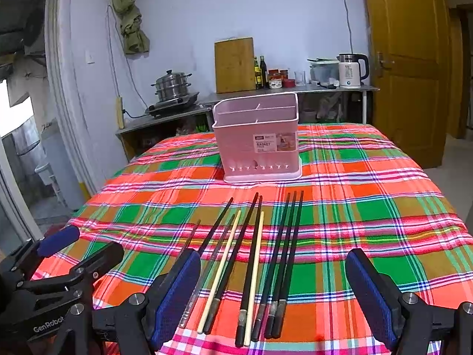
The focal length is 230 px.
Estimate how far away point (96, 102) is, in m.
1.08
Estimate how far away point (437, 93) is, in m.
1.39
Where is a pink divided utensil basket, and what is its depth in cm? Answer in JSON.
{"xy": [255, 130], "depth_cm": 36.5}
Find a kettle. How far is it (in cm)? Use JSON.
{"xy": [349, 72], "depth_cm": 125.6}
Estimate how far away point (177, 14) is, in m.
1.32
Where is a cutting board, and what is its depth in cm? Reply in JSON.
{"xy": [234, 55], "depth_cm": 152.7}
